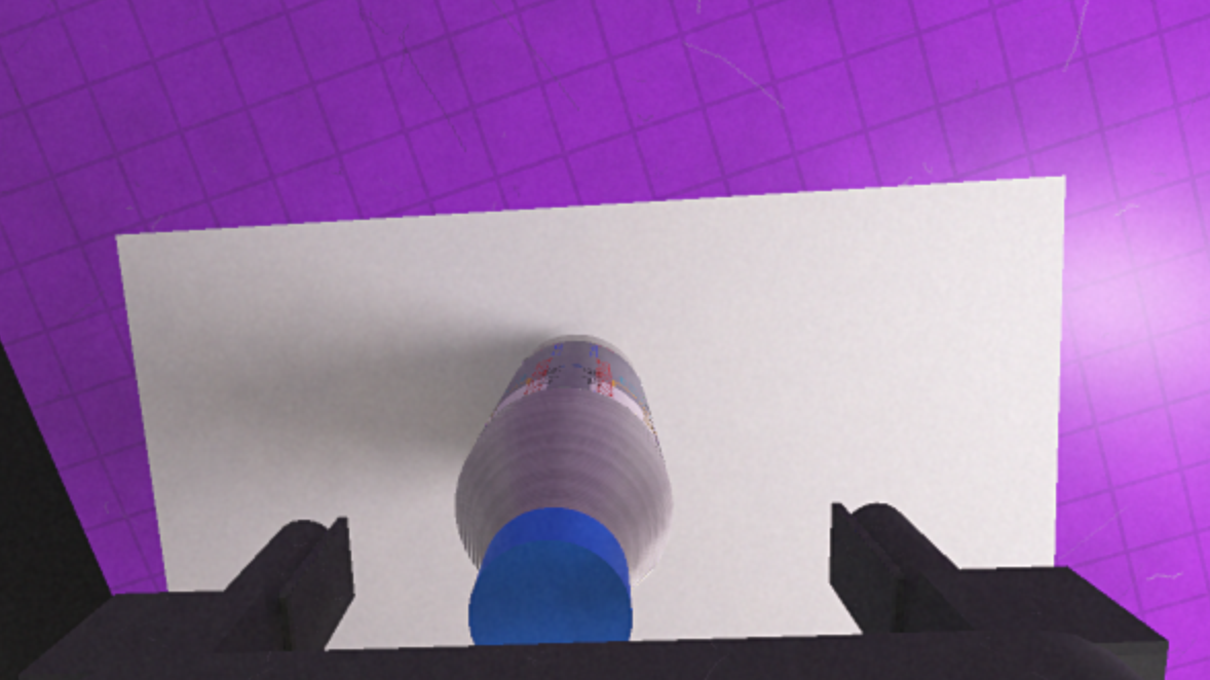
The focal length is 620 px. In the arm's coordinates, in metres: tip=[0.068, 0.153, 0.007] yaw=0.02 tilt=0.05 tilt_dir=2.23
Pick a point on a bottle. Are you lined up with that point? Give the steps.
Bottle: at (563, 487)
Where the gripper would land: (592, 466)
Gap right in the picture: about -0.005 m
Gap up in the picture: about 0.010 m (measured in the arm's xy plane; from this camera angle, the point appears below the landing spot)
Picture right, in the arm's axes = (cos(yaw), sin(yaw)) = (cos(0.02), sin(0.02)) = (1.000, 0.020)
Picture up, in the arm's axes = (-sin(yaw), cos(yaw)) = (-0.020, 1.000)
Move = gap right * picture right + gap up * picture up = -0.005 * (1.000, 0.020) + 0.010 * (-0.020, 1.000) = (-0.005, 0.010) m
Goal = tip + move = (0.068, 0.153) + (-0.005, 0.010) = (0.063, 0.163) m
Length of the move = sqrt((-0.005)^2 + 0.010^2) = 0.011 m
Lined up (within 0.02 m)? 0.011 < 0.02, so yes
